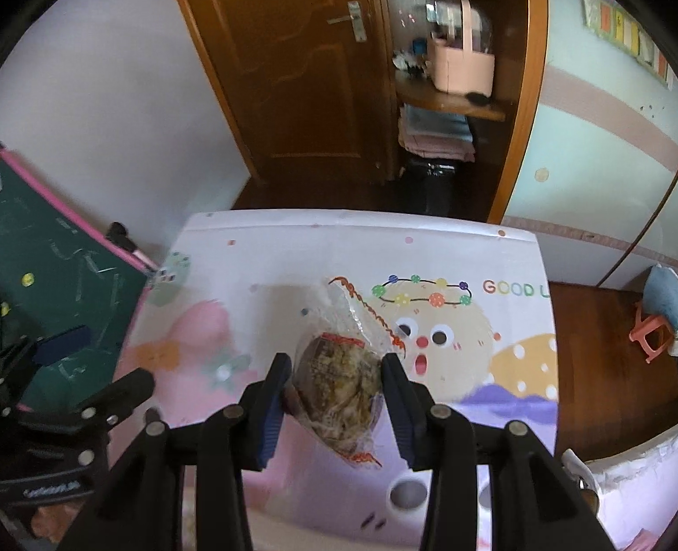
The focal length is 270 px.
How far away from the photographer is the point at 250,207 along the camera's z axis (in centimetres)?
150.2

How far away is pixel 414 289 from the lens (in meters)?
0.337

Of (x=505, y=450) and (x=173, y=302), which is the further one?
(x=173, y=302)

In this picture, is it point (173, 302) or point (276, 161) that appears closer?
point (173, 302)

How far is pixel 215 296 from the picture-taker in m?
0.381

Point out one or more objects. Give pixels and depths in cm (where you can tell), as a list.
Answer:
- cartoon-print tablecloth (489, 260): 34.2 cm
- small pink stool (652, 335)

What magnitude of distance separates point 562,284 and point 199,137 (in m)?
1.900

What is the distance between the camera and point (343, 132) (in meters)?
1.223

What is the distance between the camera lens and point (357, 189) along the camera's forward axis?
145.2 cm

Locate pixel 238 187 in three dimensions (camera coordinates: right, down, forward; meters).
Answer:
(-0.600, -0.537, 1.485)

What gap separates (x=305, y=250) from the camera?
400 millimetres

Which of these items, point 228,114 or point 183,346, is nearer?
point 183,346

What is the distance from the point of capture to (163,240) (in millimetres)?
981

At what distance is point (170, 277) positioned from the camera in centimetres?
42.3

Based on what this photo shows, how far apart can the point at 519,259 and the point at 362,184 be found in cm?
125.0

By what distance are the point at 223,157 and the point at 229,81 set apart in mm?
437

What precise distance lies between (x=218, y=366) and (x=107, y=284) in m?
0.466

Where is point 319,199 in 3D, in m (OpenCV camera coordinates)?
(-0.109, -0.423, 1.459)
